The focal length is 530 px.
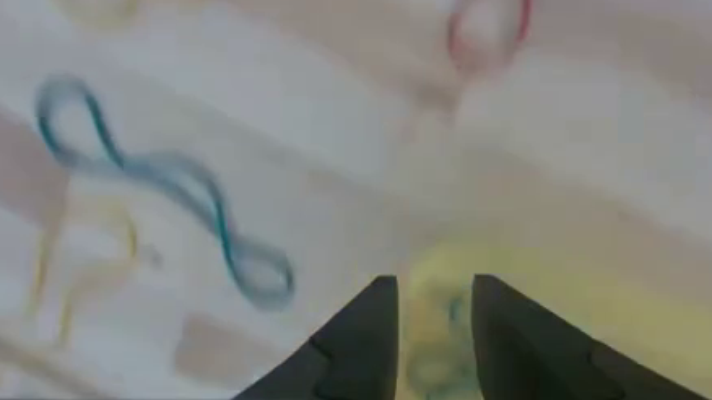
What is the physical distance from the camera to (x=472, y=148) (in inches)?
8.47

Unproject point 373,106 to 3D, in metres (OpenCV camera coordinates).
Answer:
(0.007, -0.038, 0.218)

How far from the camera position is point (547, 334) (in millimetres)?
76

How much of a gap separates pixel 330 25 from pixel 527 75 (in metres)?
0.080

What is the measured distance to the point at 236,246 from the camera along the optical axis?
24.8cm

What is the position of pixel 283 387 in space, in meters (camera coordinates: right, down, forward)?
(-0.008, 0.022, 0.062)

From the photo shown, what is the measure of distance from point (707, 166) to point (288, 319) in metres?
0.193

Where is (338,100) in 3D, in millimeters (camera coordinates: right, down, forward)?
(-7, -41, 220)

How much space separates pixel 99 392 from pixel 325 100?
0.666ft

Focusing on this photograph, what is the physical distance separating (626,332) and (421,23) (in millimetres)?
159

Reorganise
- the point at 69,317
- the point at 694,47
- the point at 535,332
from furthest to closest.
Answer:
the point at 69,317 → the point at 694,47 → the point at 535,332

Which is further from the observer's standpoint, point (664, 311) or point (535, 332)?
point (664, 311)

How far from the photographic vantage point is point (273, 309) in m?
0.254

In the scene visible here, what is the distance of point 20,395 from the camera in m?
0.299

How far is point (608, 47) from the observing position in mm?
195

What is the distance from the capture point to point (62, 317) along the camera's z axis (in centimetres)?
27.9

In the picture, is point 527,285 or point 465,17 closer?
point 465,17

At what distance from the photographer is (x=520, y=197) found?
0.711 feet

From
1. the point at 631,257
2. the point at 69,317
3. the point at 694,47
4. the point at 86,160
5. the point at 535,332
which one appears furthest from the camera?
the point at 69,317

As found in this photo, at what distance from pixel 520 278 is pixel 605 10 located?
0.113m

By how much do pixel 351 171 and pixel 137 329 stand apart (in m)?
0.141

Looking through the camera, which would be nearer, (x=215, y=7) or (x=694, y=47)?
(x=694, y=47)

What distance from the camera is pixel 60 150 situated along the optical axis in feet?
0.823
